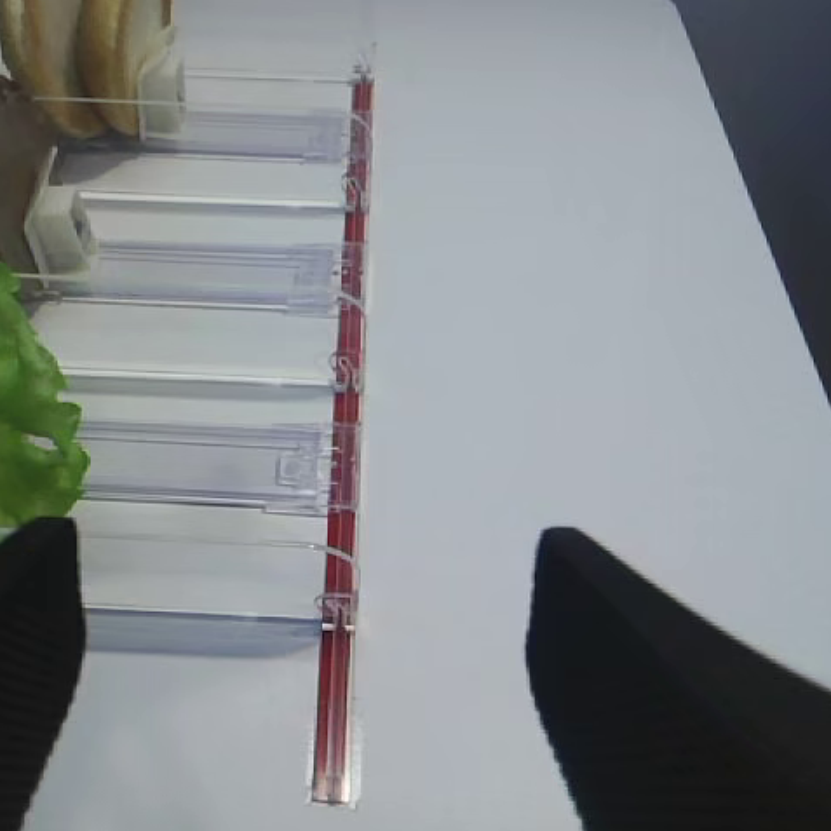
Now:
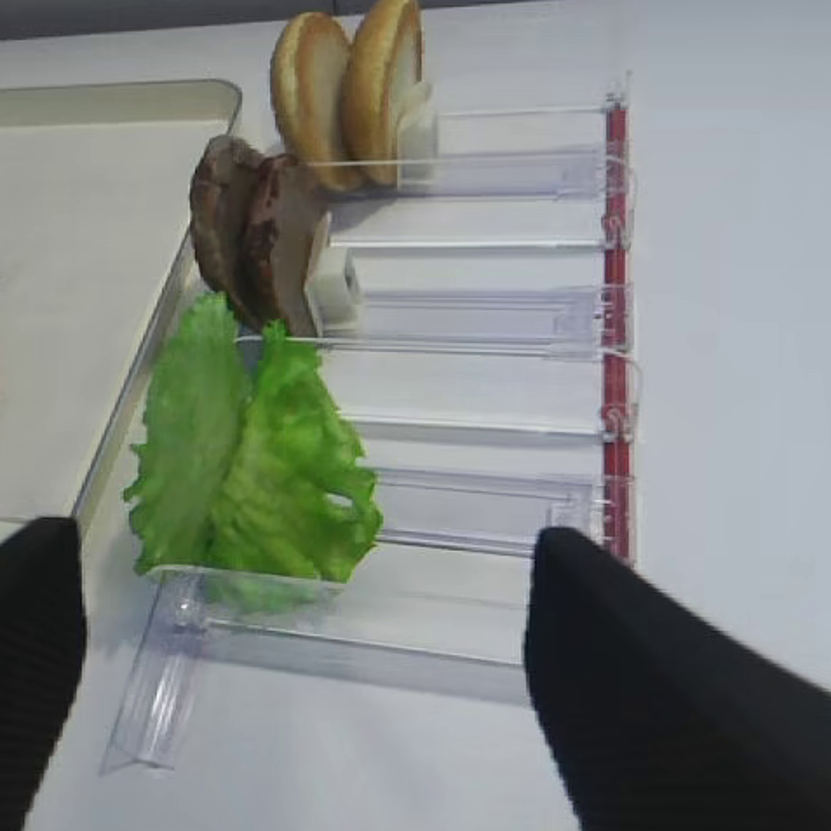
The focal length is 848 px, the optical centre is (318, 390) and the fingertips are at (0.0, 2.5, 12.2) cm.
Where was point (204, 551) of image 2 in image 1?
out of view
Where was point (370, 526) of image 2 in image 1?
[76, 471]
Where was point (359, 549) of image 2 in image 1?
[65, 498]
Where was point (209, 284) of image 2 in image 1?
out of view
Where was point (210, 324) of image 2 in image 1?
out of view
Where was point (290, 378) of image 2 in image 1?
out of view
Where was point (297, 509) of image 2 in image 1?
out of view
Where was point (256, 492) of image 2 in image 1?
out of view
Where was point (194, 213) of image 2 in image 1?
out of view
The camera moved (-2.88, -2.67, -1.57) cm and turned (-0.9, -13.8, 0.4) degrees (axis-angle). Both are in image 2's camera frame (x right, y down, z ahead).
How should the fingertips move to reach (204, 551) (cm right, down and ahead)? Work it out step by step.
In image 1: out of view, so can't triangulate
Depth ≈ 34.6 cm
Right of the camera = (x − centre x) × depth / focal length = (204 − 318) × 34.6 / 848 = -4.7 cm
Down from the camera = (y − centre y) × depth / focal length = (551 − 390) × 34.6 / 848 = 6.6 cm
From the fingertips = (right, down, depth) − fingertips = (-4.7, 6.6, 34.6) − (0.0, 2.5, 12.2) = (-4.7, 4.1, 22.4) cm
Would the fingertips close on that exact spot? no
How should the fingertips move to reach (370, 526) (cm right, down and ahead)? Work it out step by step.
In image 1: (76, 471)
Lens distortion: small
With the camera's turn undone = (76, 471) rotated by (0.9, 13.8, -0.4) degrees = (287, 456)
Shift in x = 287 − 370 = -83 px
Pixels from centre = 287 − 318 = -31 px
Depth = (focal length × move right − pixels from centre × move ahead) / shift = (848 × (-2.88) − (-31) × (-1.57)) / (-83) = (-2442.24 − 48.67) / (-83) = -2490.91 / (-83) = 30.0 cm
Right of the camera = (x − centre x) × depth / focal length = (370 − 318) × 30.0 / 848 = 1.8 cm
Down from the camera = (y − centre y) × depth / focal length = (526 − 390) × 30.0 / 848 = 4.8 cm
From the fingertips = (right, down, depth) − fingertips = (1.8, 4.8, 30.0) − (0.0, 2.5, 12.2) = (1.8, 2.3, 17.8) cm
Would the fingertips close on that exact spot? no
